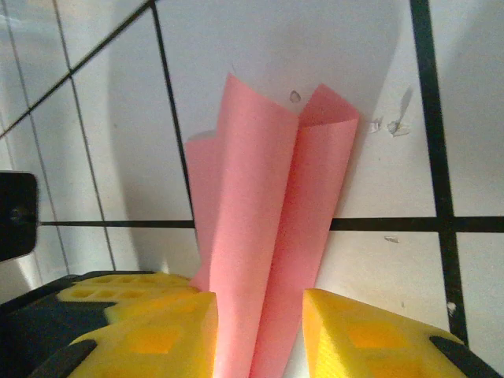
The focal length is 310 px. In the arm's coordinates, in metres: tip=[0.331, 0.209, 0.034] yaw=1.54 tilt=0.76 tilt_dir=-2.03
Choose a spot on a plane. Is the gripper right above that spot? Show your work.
Plane: pixel (268, 220)
Going straight down, the gripper lands at: (294, 284)
Gap right in the image: about -0.005 m
Gap up in the image: about 0.023 m
Image right, in the arm's axes = (cos(yaw), sin(yaw)) = (cos(1.54), sin(1.54)) = (0.031, 1.000)
Image up, in the arm's axes = (-sin(yaw), cos(yaw)) = (-1.000, 0.031)
Move = gap right * image right + gap up * image up = -0.005 * (0.031, 1.000) + 0.023 * (-1.000, 0.031) = (-0.023, -0.004) m
Target = tip + move = (0.331, 0.209) + (-0.023, -0.004) = (0.308, 0.205) m
Distance to move = sqrt((-0.023)^2 + (-0.004)^2) = 0.023 m
Lined up (within 0.02 m)? 0.023 >= 0.02, so no
